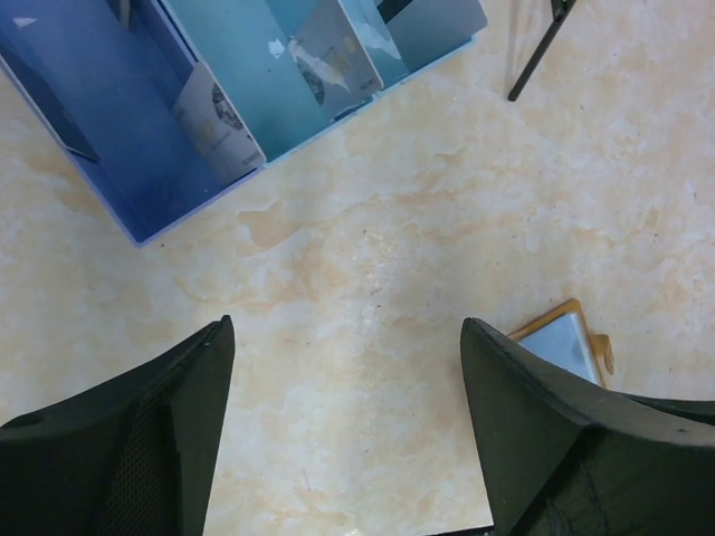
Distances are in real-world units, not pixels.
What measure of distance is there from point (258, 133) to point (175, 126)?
50 mm

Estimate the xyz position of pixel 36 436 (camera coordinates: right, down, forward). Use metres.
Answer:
(-0.040, 0.021, 0.058)

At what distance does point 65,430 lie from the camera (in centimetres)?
6.3

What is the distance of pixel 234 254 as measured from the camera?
31.6 cm

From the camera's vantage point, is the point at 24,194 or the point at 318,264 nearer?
the point at 24,194

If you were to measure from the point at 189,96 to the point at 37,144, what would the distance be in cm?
10.0

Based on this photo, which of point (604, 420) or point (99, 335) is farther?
point (99, 335)

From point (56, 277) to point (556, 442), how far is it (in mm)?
293

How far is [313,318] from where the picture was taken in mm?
340

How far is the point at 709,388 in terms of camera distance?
497mm

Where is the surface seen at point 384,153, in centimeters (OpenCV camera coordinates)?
(1.9, -8.2, 34.6)

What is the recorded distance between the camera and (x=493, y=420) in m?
0.12

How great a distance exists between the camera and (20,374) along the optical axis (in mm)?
280

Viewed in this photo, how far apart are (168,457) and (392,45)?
0.31 m

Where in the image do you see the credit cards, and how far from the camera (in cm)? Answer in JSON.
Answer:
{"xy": [220, 124], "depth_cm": 24.3}

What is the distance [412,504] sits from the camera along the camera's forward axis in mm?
387

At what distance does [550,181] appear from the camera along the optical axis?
1.308 feet

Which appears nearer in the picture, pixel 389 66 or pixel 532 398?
pixel 532 398
